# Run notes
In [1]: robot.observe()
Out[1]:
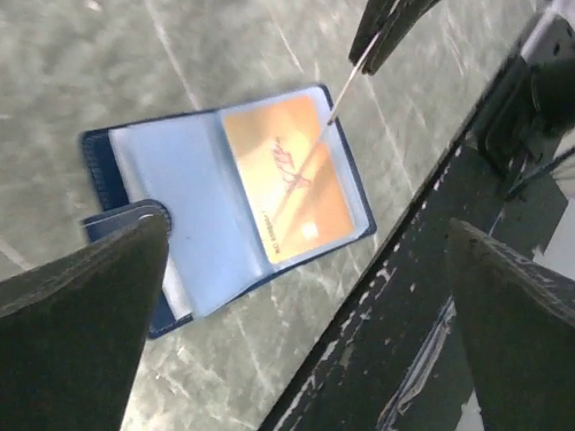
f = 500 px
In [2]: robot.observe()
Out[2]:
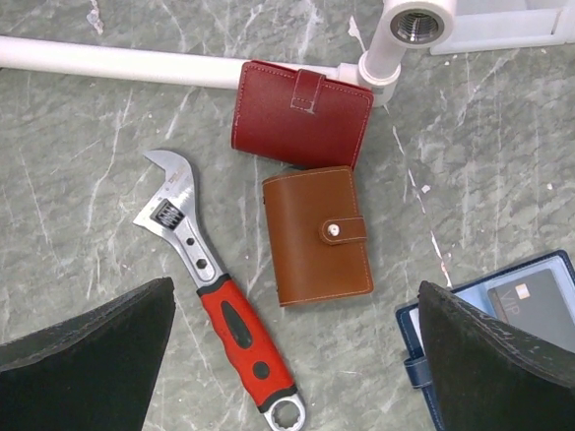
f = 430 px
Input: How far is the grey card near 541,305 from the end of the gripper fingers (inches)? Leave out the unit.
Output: 10.6
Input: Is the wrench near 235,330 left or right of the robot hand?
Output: left
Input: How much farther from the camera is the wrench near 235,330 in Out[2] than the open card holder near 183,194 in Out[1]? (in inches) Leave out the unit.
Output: 3.6
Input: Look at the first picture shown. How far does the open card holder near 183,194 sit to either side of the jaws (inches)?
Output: left 2.5
